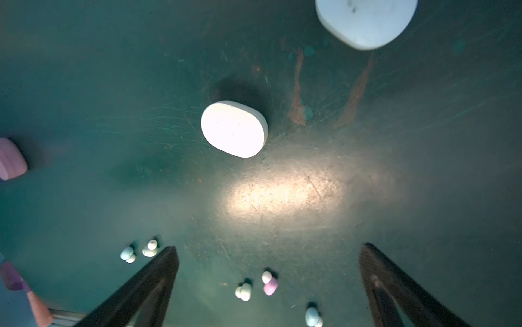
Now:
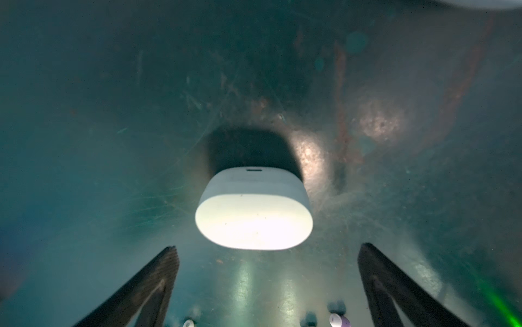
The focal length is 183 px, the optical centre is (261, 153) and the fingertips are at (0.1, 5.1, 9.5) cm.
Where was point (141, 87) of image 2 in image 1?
[201, 40]
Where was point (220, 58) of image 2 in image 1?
[244, 38]
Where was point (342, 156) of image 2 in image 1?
[293, 116]
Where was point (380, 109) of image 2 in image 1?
[318, 93]
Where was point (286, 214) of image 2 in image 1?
[251, 125]
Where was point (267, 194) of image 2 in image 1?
[244, 110]
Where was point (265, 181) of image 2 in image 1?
[246, 107]
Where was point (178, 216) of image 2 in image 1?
[188, 130]
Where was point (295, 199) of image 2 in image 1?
[258, 119]
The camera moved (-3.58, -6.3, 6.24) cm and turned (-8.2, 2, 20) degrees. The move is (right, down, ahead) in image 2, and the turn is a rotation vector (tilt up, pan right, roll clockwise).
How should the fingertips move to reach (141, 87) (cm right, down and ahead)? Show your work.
Same point in image 1: (201, 40)
Lens distortion: small, but non-square pixels can throw off triangulation
Depth by eye ≈ 8.5 cm
Right of the camera ≈ -5.6 cm
Down from the camera ≈ -2.9 cm
From the fingertips = (right, down, depth) - fingertips = (-5.6, -2.9, 8.5) - (0.1, 5.1, 9.5) = (-5.7, -8.0, -1.0) cm
Between the fingers? no
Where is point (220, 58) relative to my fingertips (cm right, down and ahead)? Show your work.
Same point in image 1: (244, 38)
Lens distortion: small, but non-square pixels can throw off triangulation
Depth by eye ≈ 7.7 cm
Right of the camera ≈ -1.7 cm
Down from the camera ≈ -3.7 cm
From the fingertips = (right, down, depth) - fingertips = (-1.7, -3.7, 7.7) - (0.1, 5.1, 9.5) = (-1.8, -8.8, -1.8) cm
Between the fingers? no
